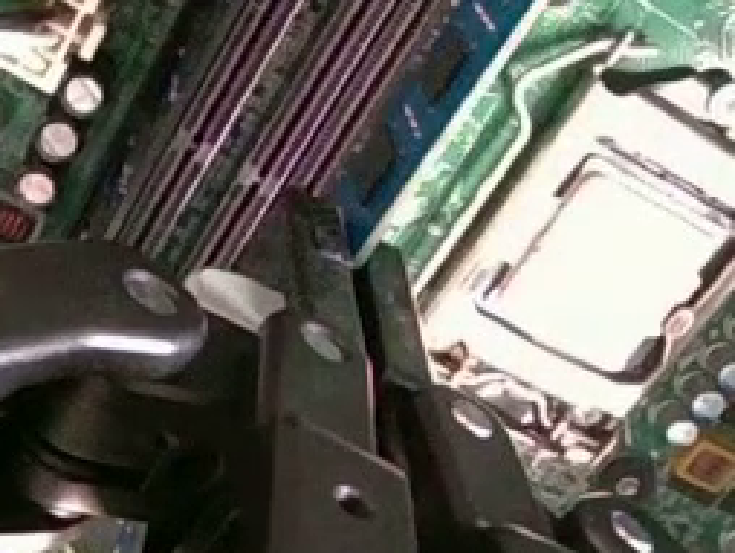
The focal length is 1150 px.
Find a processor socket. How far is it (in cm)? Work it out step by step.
Pixel: (638, 215)
Edges: (510, 375), (711, 128)
Apparent span = √((711 - 510)² + (375 - 128)²) = 318 px
Actual span ≈ 5.5 cm
Depth = focal length × actual span / apparent span = 1150 × 5.5 / 318 = 19.9 cm
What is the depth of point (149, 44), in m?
0.177
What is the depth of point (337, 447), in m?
0.104
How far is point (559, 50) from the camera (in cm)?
18.6
